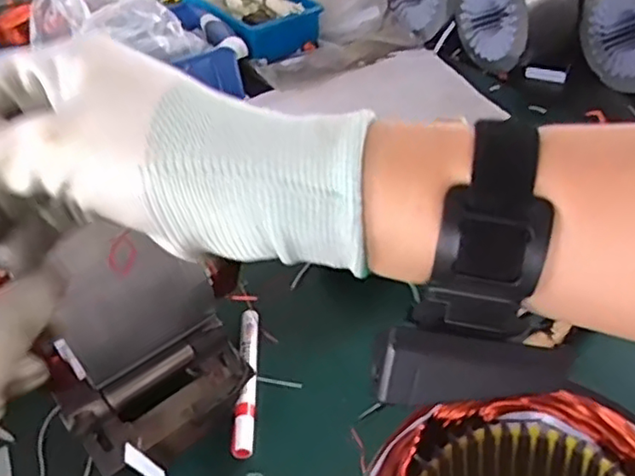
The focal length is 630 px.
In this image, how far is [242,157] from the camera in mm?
204

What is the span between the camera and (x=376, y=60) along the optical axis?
1.015 metres

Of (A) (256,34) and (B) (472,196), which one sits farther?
(A) (256,34)

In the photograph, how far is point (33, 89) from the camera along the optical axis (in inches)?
9.05

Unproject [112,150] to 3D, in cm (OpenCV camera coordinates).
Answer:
(-6.2, -2.6, 20.2)

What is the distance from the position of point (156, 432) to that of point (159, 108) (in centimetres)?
34.0

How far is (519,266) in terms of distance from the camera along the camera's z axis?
0.197 meters

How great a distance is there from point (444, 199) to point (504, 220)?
20mm

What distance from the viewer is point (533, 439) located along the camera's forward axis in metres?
0.298

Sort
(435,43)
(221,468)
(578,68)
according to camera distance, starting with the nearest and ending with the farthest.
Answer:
(221,468) < (578,68) < (435,43)

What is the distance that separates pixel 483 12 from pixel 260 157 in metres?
0.806

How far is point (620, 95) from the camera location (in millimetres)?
870

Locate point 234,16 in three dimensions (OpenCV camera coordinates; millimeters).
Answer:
(-122, -333, 992)

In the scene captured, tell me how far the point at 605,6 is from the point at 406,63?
0.305 meters

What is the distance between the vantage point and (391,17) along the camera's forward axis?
105.1 centimetres

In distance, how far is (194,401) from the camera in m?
0.491

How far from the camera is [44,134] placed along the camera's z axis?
0.210m

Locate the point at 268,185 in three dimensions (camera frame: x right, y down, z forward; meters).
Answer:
(-0.015, -0.017, 0.206)

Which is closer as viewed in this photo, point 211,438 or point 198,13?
point 211,438

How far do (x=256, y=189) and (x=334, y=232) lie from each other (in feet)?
0.096

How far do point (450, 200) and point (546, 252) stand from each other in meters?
0.035

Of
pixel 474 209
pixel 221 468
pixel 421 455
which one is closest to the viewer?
pixel 474 209

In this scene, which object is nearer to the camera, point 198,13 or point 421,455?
point 421,455
